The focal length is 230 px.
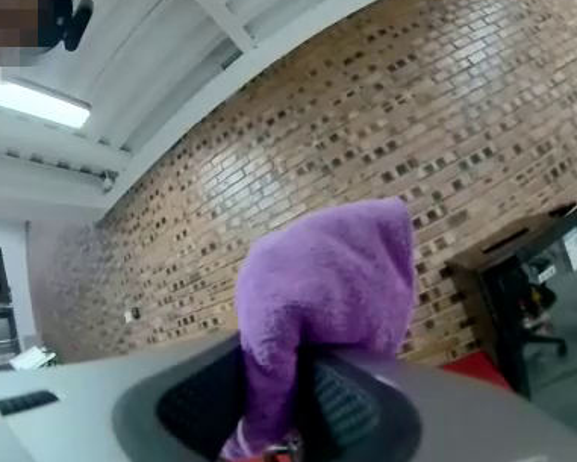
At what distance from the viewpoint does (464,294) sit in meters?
0.83

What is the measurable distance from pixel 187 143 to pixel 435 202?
1.58m

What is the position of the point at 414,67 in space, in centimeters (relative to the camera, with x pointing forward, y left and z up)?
(92.9, -65.8, 82.2)

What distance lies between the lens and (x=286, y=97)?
119.2 cm

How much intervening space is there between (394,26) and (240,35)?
3.219ft

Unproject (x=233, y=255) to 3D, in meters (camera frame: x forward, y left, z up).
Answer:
(1.284, 0.312, -0.141)

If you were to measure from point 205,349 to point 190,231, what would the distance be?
4.868 feet

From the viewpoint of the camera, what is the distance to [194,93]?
166.3cm

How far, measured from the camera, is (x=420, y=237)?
92.5 cm

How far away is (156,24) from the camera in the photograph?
3.268 feet

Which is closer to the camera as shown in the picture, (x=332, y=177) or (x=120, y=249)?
(x=332, y=177)

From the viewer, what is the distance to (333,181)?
1.08m

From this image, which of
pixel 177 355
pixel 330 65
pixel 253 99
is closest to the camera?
pixel 177 355

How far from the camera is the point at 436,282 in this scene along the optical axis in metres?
0.89

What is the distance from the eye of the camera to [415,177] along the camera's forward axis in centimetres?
93.7

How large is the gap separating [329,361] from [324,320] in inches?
0.64

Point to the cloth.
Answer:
(327, 287)
